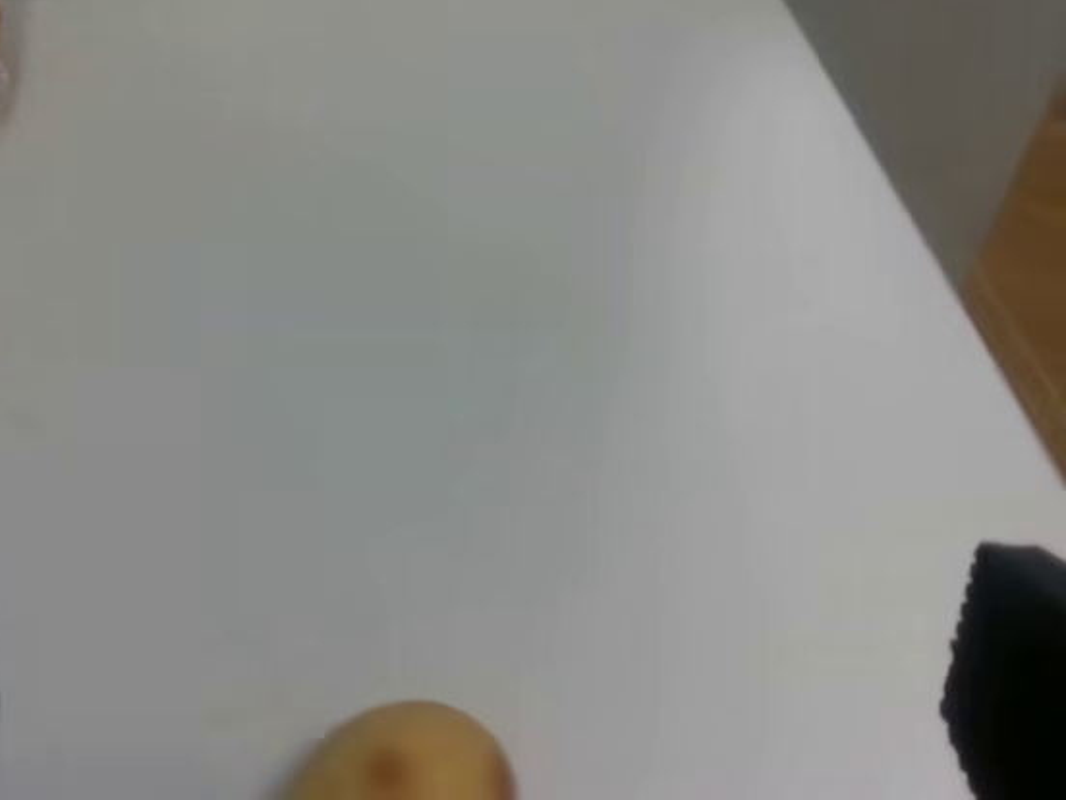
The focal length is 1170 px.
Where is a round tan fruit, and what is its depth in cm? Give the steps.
Pixel: (416, 750)
Endpoints: (317, 750), (501, 750)
Size in the image = 501 − 317 = 184 px
Physical size ≈ 5.5 cm
Distance = focal length × physical size / size in the image = 1170 × 5.5 / 184 = 35.0 cm
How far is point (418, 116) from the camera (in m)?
0.59
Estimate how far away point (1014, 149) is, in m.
1.02
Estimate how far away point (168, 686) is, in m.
0.41
